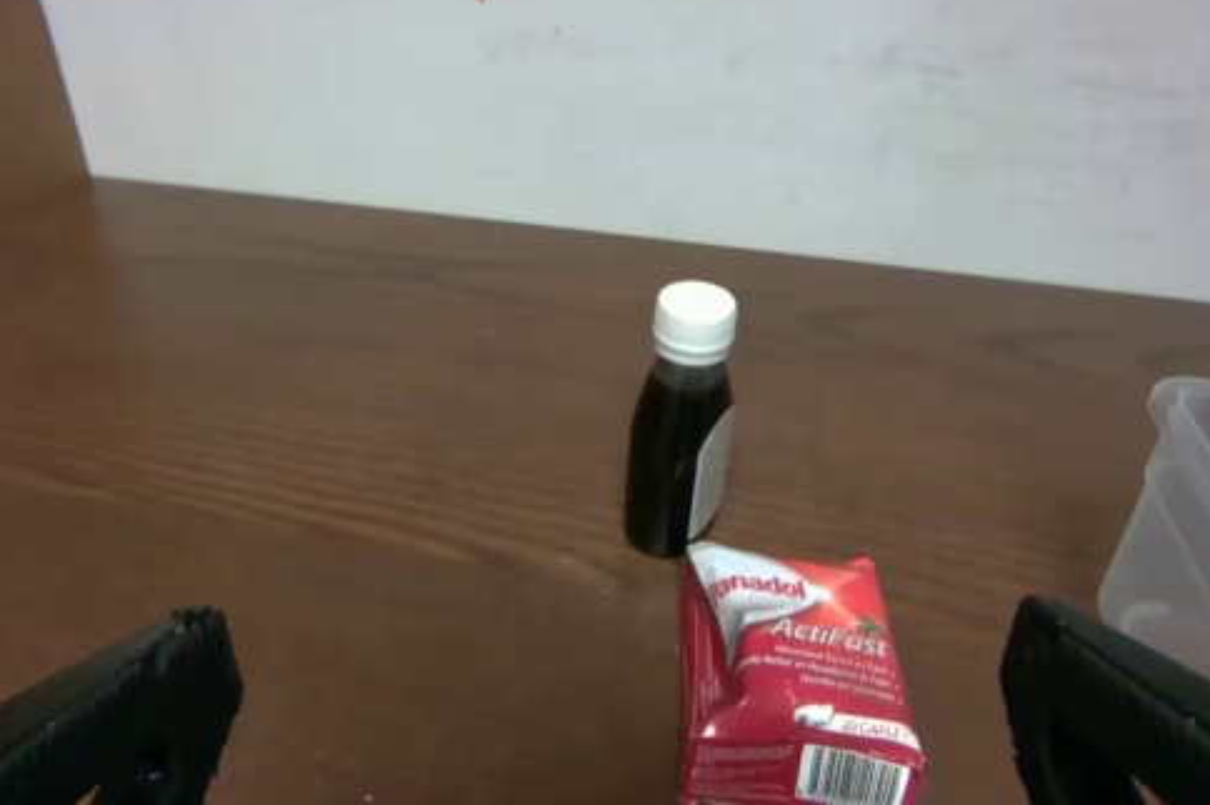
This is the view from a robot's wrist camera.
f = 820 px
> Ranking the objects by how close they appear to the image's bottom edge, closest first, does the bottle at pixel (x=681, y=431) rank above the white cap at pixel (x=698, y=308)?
Yes.
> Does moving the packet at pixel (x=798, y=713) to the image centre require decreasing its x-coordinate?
Yes.
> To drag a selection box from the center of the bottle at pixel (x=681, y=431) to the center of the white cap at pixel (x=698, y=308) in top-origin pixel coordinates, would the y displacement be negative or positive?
Negative.
